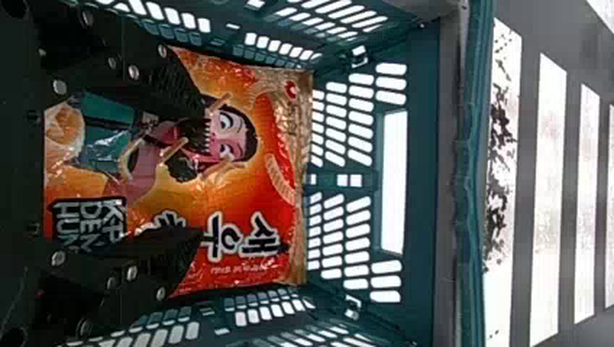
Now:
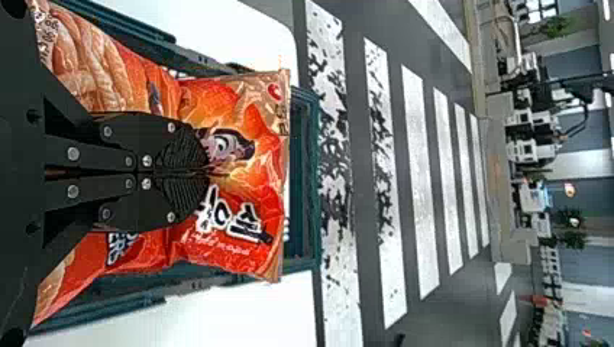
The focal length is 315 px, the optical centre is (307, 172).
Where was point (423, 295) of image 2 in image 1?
[534, 342]
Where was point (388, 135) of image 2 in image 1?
[511, 140]
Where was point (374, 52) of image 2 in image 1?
[505, 37]
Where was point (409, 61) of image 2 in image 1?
[551, 50]
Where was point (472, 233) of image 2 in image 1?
[612, 275]
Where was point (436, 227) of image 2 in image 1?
[562, 260]
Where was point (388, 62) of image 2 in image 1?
[523, 51]
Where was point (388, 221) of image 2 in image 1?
[498, 246]
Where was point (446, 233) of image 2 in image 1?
[575, 270]
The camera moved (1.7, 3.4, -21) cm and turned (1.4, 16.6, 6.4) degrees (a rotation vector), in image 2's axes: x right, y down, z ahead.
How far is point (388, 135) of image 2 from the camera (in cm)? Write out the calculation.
Same point in image 1: (511, 140)
Lens distortion: small
Corrected for the turn = (511, 140) rotated by (-1.4, -16.6, -6.4) degrees = (395, 136)
Shift in x = 395 - 388 = 7 px, too small to triangulate
Depth by eye ~ 266.4 cm
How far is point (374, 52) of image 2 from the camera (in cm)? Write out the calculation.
Same point in image 1: (505, 37)
Lens distortion: small
Corrected for the turn = (505, 37) rotated by (-1.4, -16.6, -6.4) degrees = (380, 47)
Shift in x = 380 - 374 = 6 px, too small to triangulate
Depth by eye ~ 261.4 cm
